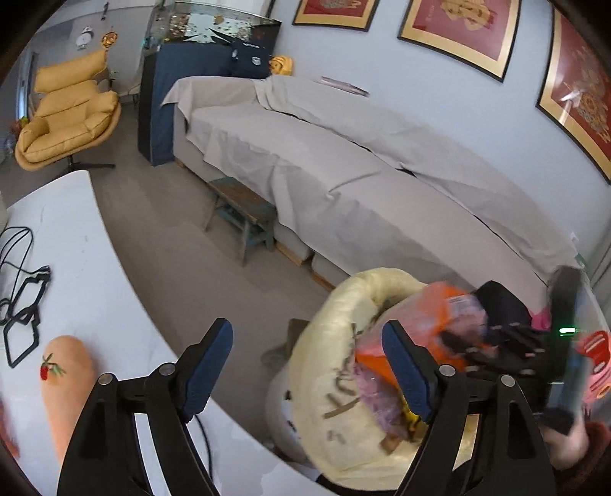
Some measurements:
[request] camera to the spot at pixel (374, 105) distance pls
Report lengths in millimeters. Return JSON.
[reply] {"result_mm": 1025}
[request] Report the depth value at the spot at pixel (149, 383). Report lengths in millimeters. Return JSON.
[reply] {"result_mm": 61}
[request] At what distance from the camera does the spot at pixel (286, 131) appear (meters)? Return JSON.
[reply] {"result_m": 0.981}
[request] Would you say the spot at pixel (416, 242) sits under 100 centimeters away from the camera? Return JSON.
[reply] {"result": true}
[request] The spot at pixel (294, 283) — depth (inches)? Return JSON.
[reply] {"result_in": 36.1}
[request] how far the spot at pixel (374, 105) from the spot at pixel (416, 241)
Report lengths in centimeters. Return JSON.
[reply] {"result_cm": 89.0}
